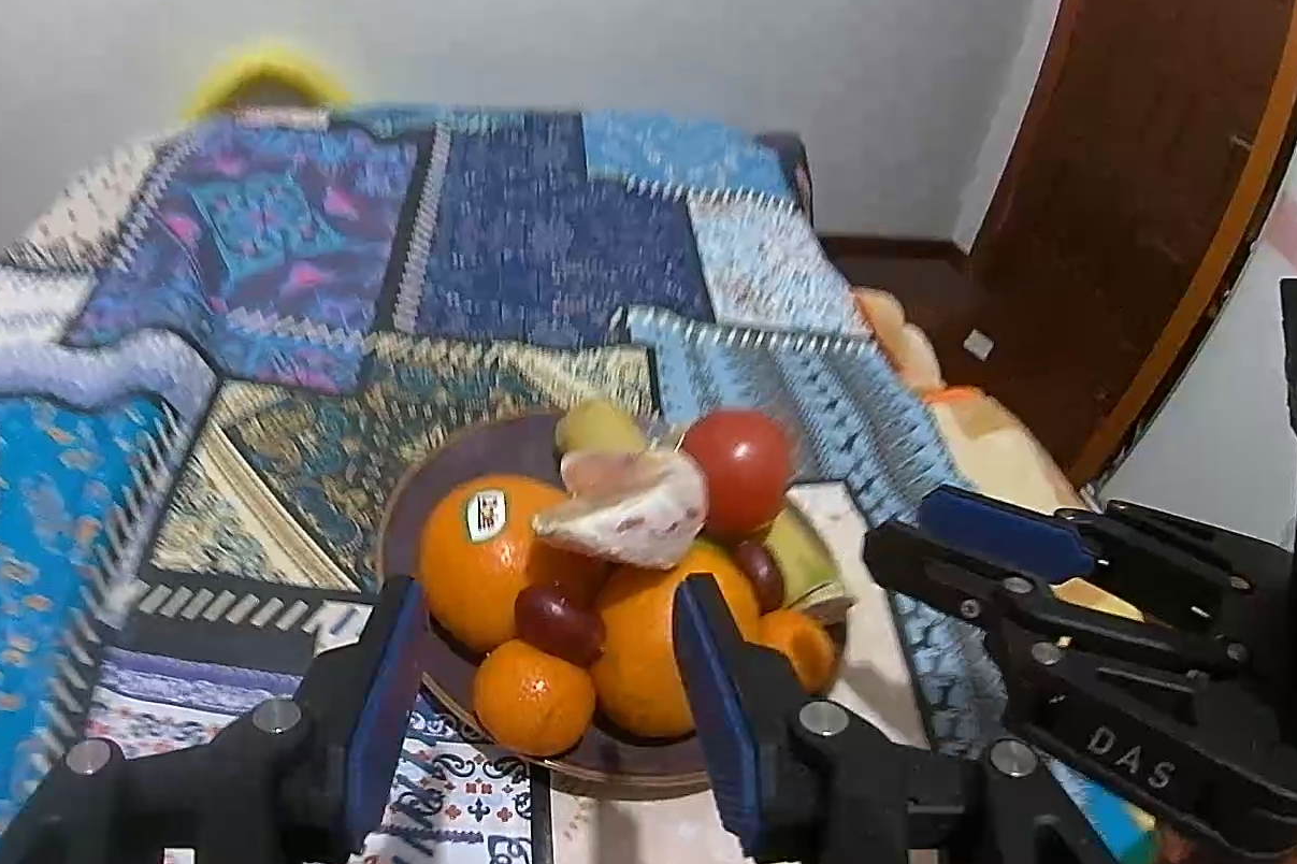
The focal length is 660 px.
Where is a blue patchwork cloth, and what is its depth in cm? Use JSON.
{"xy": [257, 242], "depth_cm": 38.6}
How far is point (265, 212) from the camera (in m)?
0.40
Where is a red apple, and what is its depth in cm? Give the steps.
Pixel: (740, 450)
Opposite edges: (723, 409), (762, 528)
Apparent span = sqrt((762 - 723)**2 + (528 - 409)**2) = 125 px
Actual span ~ 4.7 cm
Distance from the camera = focal length * actual span / apparent span = 660 * 4.7 / 125 = 24.8 cm
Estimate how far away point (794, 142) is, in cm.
130.1
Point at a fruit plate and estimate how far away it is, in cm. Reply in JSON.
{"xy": [608, 761], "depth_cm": 19.1}
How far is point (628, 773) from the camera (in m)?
0.19
